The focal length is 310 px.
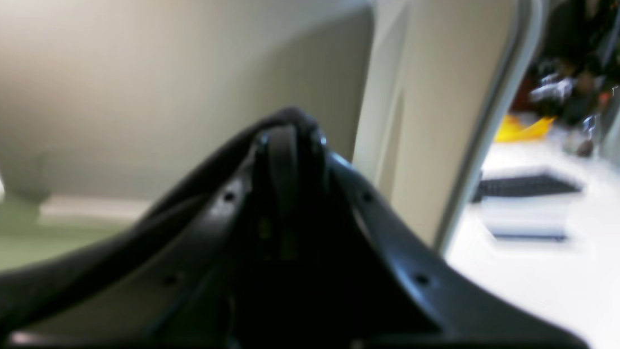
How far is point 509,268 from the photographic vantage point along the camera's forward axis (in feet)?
2.158

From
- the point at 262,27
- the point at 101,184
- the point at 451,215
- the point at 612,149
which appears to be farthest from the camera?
the point at 612,149

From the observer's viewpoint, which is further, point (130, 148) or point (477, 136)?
point (130, 148)

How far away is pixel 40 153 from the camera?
0.642 m

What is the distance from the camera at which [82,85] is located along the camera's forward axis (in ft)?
1.898

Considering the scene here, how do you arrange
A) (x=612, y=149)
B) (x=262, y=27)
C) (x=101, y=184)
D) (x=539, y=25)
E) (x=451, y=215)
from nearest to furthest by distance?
1. (x=539, y=25)
2. (x=451, y=215)
3. (x=262, y=27)
4. (x=101, y=184)
5. (x=612, y=149)

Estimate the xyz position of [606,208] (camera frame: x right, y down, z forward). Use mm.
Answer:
(895, 104, 949)

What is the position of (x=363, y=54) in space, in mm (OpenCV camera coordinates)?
(97, -219, 563)

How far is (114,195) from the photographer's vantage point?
69.1 centimetres

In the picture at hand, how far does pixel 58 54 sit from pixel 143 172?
266mm

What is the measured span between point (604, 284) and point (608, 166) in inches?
31.28

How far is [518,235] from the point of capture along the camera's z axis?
0.770 metres

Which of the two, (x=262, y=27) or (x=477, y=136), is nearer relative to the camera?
(x=477, y=136)

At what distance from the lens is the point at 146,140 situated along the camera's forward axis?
63.3 cm

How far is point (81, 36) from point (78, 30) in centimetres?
1.0

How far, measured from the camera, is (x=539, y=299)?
0.589m

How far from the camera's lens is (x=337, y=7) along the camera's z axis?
530 millimetres

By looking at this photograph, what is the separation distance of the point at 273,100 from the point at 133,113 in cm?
28.4

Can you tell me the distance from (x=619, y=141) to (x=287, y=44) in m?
1.323

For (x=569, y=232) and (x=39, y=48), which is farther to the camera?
(x=569, y=232)

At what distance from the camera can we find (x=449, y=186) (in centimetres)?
36.6

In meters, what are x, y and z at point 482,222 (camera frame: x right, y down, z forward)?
(0.444, 0.123, 0.807)

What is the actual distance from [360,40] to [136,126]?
1.550ft
